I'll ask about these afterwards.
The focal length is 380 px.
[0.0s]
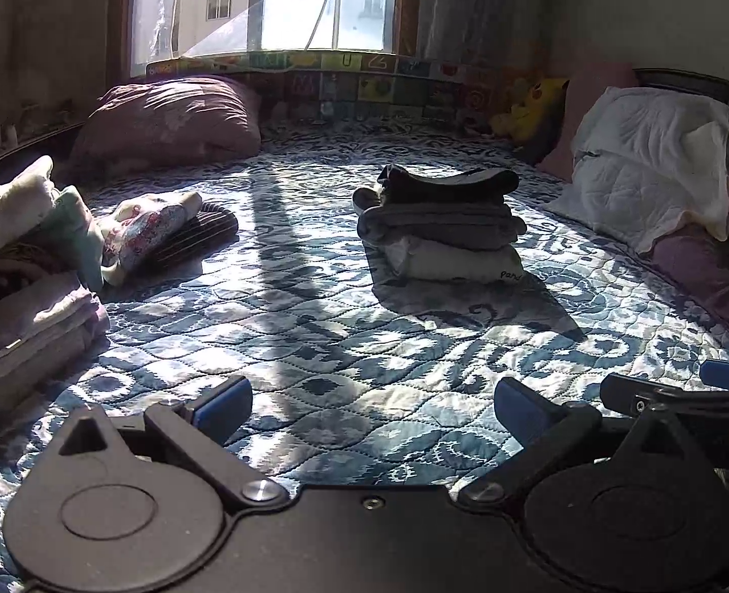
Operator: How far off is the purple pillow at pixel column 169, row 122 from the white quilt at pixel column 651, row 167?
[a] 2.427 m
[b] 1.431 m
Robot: b
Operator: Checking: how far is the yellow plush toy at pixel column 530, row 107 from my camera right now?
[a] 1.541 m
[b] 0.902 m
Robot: a
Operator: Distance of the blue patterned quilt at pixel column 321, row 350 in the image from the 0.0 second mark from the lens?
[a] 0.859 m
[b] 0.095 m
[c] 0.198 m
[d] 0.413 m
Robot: d
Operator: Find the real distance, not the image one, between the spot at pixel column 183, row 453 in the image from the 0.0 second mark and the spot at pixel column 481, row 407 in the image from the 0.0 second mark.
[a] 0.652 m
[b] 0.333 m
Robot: b
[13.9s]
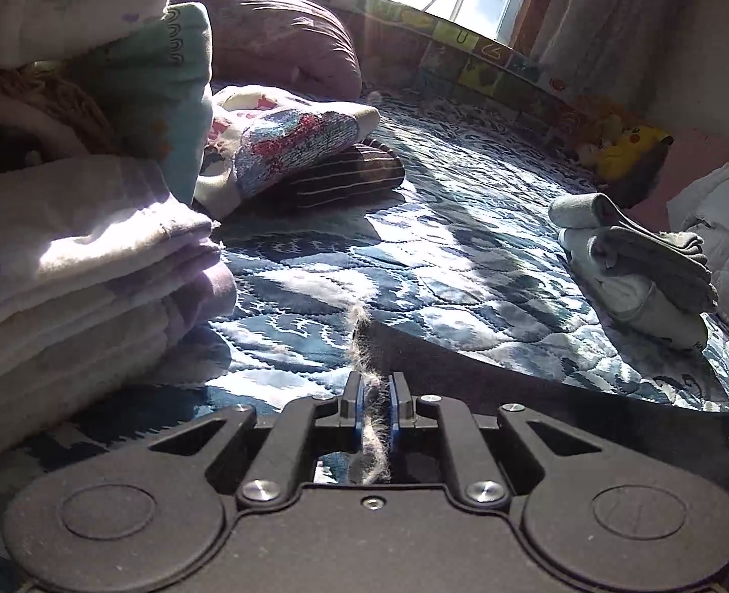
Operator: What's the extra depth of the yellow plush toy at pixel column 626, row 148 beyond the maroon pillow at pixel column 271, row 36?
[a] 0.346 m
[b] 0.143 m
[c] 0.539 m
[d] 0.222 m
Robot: c
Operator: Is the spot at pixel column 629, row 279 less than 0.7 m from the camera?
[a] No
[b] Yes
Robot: b
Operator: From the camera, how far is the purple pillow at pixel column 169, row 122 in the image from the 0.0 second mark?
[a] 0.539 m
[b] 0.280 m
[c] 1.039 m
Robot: c
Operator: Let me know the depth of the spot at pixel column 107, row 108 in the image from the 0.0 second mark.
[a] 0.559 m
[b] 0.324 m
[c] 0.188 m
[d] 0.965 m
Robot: d
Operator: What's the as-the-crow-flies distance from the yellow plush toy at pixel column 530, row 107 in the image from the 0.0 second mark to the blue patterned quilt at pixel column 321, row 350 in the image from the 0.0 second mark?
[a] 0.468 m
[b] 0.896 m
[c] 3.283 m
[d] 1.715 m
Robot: d
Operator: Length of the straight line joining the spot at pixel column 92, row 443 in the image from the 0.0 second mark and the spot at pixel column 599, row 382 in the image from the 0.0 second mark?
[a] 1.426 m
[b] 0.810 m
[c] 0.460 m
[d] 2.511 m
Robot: c
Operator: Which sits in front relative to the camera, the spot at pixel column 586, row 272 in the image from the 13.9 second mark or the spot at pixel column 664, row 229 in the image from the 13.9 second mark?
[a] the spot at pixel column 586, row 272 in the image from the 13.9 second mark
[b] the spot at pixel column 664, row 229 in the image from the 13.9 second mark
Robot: a
